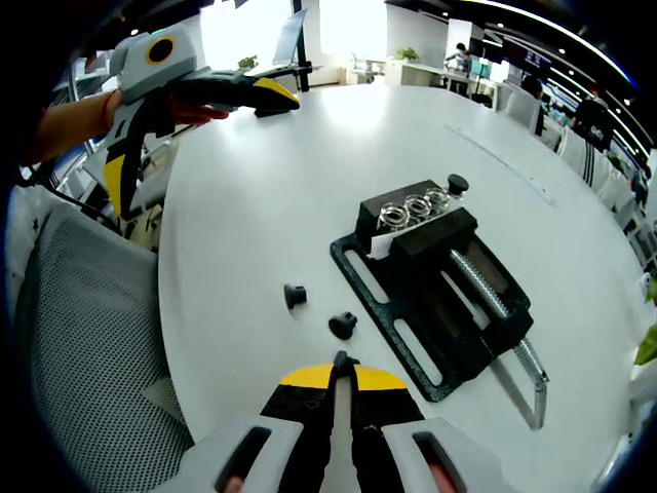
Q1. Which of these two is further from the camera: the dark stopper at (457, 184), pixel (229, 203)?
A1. Pixel (229, 203).

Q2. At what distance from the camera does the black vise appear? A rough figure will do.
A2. 16 centimetres.

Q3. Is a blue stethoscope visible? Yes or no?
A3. No.

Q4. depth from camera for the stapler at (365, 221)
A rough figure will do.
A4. Stapler not visible.

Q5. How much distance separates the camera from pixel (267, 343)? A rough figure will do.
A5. 14 centimetres.

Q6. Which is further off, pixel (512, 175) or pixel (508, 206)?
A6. Pixel (512, 175).

